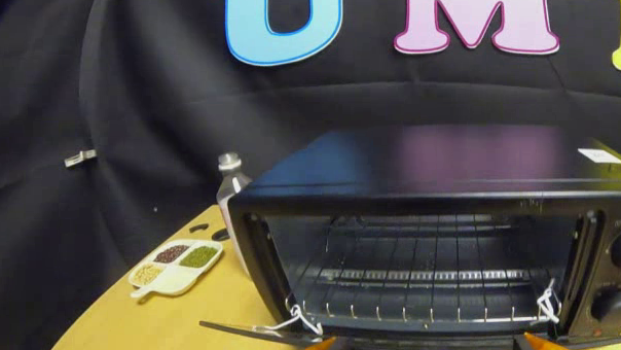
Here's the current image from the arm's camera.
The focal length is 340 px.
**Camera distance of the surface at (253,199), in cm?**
Its depth is about 23.8 centimetres.

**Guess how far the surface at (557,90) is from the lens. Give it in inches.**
About 21.6 inches.

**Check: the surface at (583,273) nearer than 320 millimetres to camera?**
yes

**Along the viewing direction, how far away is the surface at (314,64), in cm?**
The surface at (314,64) sits about 68.9 centimetres away.

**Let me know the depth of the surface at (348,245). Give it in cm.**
Maybe 37.2 centimetres.

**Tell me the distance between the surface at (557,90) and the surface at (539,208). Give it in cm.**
Best guess: 58.7 centimetres.

